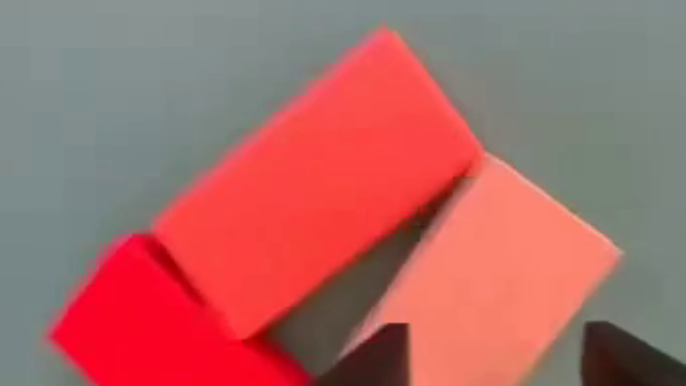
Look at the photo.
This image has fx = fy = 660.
Say the depth of point <662, 313>.
4.8 in.
Tell me how far it is between point <551, 220> and point <238, 108>.
2.8 in.
What distance separates point <366, 120> from point <662, 313>?
2.7 in.
How far off is point <656, 33> from point <120, 102>?
4.6 in.
Hey, which is nearer the camera, point <366, 120> or point <238, 108>?
Point <366, 120>.
